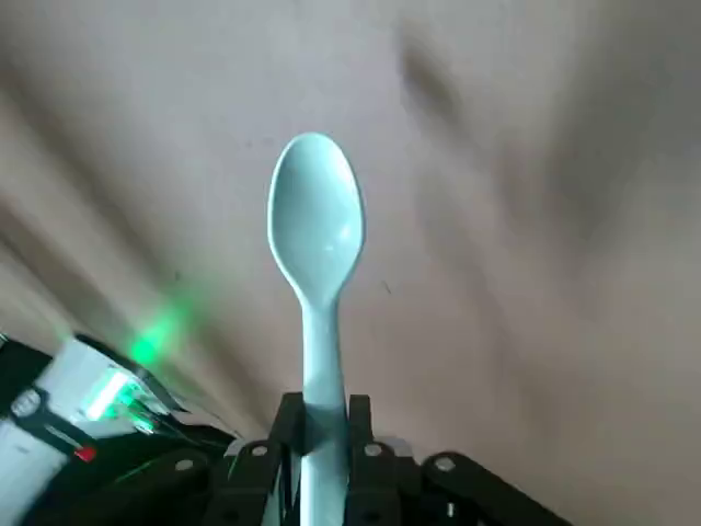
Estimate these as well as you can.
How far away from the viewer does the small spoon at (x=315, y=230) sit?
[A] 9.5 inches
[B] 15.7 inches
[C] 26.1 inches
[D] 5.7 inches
D
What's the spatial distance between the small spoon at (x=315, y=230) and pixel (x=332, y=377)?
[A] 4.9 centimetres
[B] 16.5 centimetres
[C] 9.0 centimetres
A
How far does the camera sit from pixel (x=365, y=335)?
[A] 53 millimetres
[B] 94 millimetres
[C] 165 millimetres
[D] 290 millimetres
D
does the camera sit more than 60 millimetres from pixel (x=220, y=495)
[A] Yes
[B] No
A
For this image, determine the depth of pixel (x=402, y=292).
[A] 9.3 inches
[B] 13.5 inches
A
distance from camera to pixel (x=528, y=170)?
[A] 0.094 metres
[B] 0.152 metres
B
